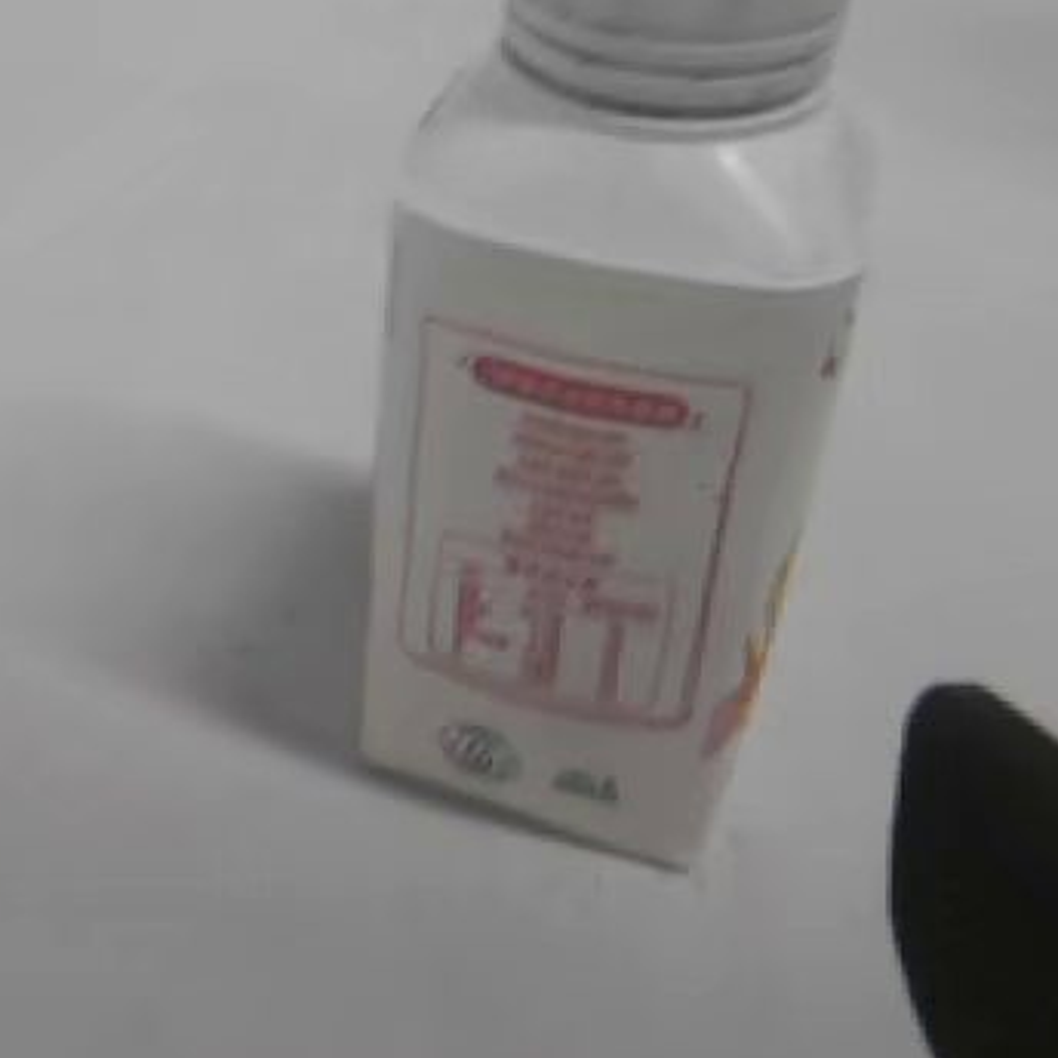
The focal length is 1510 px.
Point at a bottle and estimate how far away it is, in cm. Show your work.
Pixel: (635, 192)
Edges: (387, 293), (832, 402)
Span in the image = sqrt((832 - 387)^2 + (402 - 293)^2) = 458 px
Physical span ≈ 5.4 cm
Distance = focal length * physical span / span in the image = 1510 * 5.4 / 458 = 17.8 cm
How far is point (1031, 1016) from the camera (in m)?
0.098
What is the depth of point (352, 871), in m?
0.209
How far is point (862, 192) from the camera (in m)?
0.378
